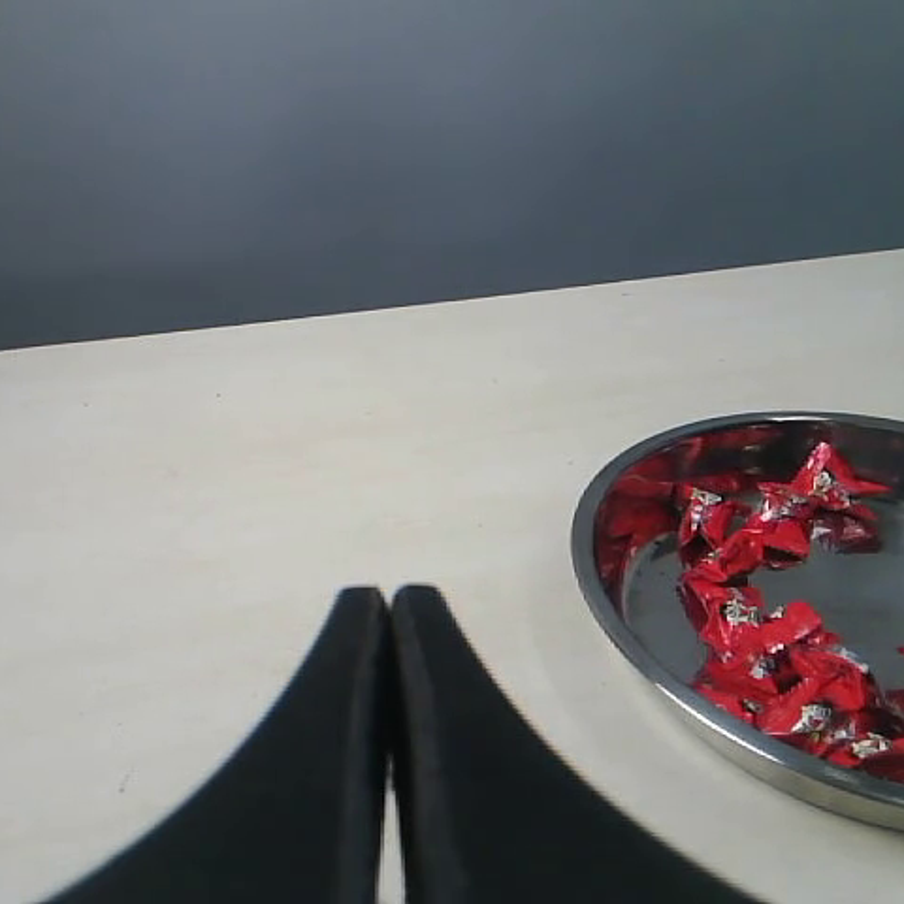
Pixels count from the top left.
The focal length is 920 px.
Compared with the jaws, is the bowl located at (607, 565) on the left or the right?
Right.

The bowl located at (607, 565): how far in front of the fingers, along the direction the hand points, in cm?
26.5 centimeters.

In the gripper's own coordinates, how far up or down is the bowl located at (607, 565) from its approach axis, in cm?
Down by 14.0 centimeters.

